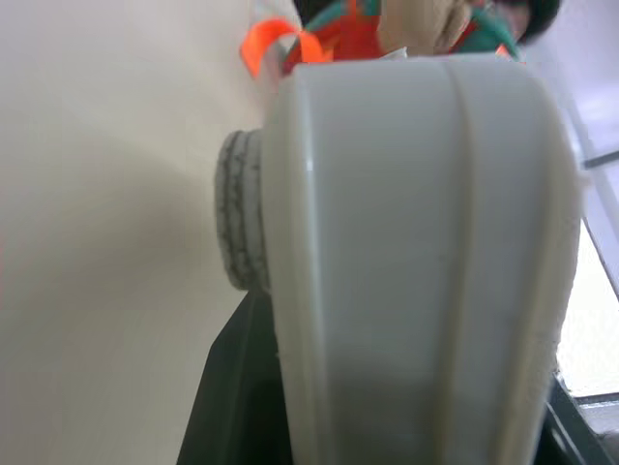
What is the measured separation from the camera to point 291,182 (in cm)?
5.2

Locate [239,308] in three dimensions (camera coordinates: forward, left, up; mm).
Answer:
(73, 13, -14)

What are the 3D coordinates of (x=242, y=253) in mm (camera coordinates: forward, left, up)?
(59, 10, -3)

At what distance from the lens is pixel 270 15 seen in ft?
1.099

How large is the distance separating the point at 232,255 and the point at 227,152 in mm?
16

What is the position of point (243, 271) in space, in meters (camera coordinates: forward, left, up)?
(0.059, 0.010, -0.006)

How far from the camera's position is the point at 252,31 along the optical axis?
30.4 centimetres

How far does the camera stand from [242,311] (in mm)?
71

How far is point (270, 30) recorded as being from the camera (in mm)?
325

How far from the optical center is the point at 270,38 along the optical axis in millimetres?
324

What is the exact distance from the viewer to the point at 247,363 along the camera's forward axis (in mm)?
61

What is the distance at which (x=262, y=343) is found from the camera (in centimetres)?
6.4

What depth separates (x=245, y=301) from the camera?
0.074 m
